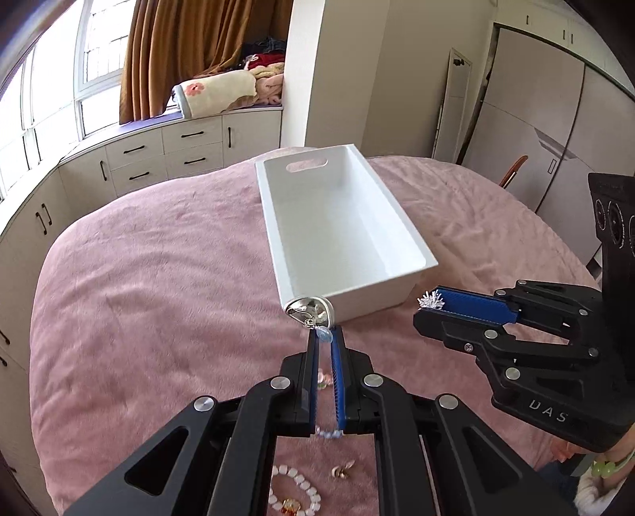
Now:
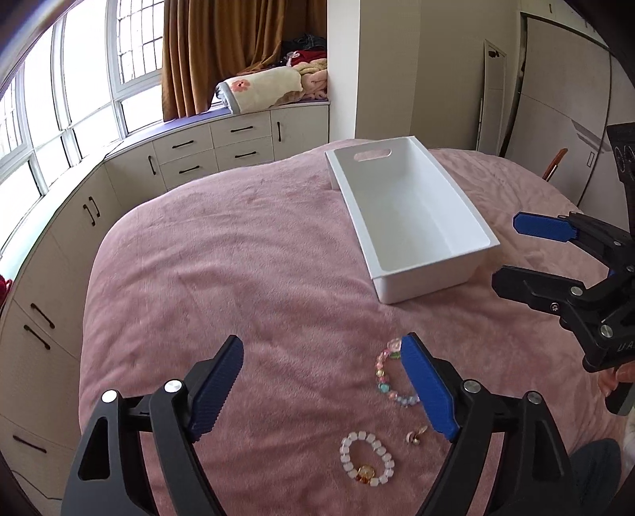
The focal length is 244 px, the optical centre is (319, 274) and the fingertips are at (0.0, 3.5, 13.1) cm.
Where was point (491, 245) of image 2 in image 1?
[427, 266]
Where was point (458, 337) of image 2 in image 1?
[390, 364]
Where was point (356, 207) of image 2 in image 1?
[274, 223]
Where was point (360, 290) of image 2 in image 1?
[281, 315]
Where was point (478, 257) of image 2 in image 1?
[412, 278]
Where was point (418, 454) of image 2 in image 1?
[346, 489]
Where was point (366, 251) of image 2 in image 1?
[278, 277]
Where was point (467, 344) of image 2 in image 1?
[401, 372]
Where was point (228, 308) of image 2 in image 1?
[149, 333]
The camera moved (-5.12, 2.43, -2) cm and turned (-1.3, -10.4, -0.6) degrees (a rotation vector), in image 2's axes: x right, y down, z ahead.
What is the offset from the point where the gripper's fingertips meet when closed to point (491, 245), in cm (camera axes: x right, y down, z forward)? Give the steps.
Match in image 1: (427, 266)
Lens distortion: too large to triangulate
Estimated depth ≈ 25.4 cm
Right of the camera ≈ 22.0 cm
Down from the camera ≈ -3.7 cm
From the fingertips = (right, down, depth) − fingertips = (22.0, -3.7, 25.4) − (0.0, 3.5, 13.1) = (22.0, -7.2, 12.3) cm
If I closed now, would that point be between the fingertips? no
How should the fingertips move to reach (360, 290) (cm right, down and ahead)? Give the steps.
Match in image 1: (281, 315)
Lens distortion: small
Corrected for the turn = (281, 315) rotated by (1.3, 10.4, 0.6) degrees = (325, 309)
Disparity in x = 325 − 360 = -35 px
Pixels from centre = 325 − 319 = 6 px
Depth = (focal length × move right − pixels from centre × move ahead) / disparity = (244 × (-5.12) − 6 × (-2)) / (-35) = (-1249.28 − (-12)) / (-35) = -1237.28 / (-35) = 35.4 cm
Right of the camera = (x − centre x) × depth / focal length = (360 − 319) × 35.4 / 244 = 5.9 cm
Down from the camera = (y − centre y) × depth / focal length = (290 − 274) × 35.4 / 244 = 2.3 cm
From the fingertips = (right, down, depth) − fingertips = (5.9, 2.3, 35.4) − (0.0, 3.5, 13.1) = (5.9, -1.2, 22.3) cm
If I closed now, would that point be between the fingertips? no
